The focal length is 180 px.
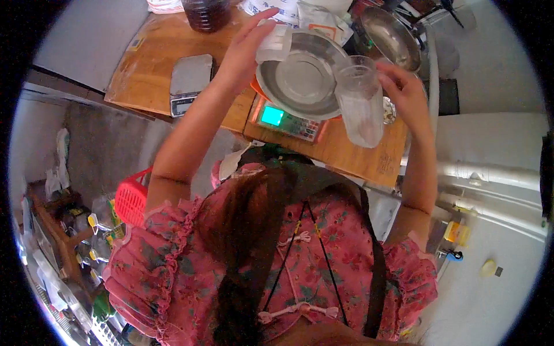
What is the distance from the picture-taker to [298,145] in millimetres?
602

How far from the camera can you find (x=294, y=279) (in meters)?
0.167

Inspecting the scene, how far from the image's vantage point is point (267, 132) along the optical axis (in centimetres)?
57.6

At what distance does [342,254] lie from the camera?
0.207 m

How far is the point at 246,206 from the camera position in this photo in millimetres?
194

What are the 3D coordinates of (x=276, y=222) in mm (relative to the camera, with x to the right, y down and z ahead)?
(-6, 53, 203)

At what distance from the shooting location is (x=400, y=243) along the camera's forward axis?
0.204m

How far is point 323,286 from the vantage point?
166mm

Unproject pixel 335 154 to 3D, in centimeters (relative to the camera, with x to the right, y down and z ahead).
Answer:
(19.9, -8.2, 64.3)

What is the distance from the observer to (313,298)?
15.2 centimetres

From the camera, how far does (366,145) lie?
0.375 metres

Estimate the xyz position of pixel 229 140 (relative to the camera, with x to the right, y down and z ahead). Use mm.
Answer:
(-404, -280, 1316)
